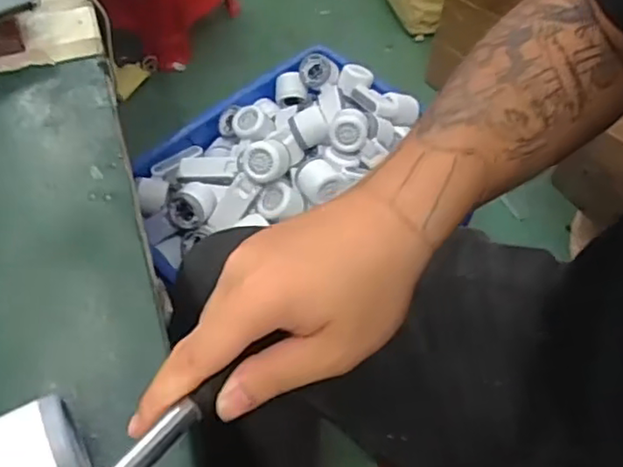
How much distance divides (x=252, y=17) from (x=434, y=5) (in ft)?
1.73

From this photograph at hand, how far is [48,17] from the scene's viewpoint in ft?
2.04

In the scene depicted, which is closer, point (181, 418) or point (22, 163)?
point (181, 418)

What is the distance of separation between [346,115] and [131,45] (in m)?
0.88

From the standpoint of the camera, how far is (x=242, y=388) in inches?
12.12

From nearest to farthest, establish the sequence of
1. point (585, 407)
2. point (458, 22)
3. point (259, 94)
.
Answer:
point (585, 407)
point (259, 94)
point (458, 22)

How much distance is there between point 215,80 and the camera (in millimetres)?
1785

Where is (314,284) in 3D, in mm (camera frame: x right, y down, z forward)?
(1, 24, 304)

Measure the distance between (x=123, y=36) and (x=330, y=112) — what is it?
73.4 cm

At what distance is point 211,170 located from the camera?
0.97 m

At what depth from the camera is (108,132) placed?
1.770ft

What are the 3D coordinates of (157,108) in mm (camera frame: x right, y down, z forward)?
(-414, -334, 1653)

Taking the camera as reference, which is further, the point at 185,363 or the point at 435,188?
the point at 435,188

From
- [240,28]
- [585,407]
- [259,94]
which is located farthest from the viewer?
[240,28]

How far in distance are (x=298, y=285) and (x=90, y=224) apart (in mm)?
246

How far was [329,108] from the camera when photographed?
1.13m

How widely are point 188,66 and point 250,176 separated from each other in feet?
3.01

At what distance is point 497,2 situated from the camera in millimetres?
1678

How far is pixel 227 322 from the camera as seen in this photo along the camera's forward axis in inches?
11.72

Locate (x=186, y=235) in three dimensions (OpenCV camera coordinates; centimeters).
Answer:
(-18.8, 0.3, 94.3)

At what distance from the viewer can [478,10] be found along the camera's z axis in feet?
5.40

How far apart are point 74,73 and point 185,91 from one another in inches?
45.67

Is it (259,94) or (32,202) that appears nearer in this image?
(32,202)
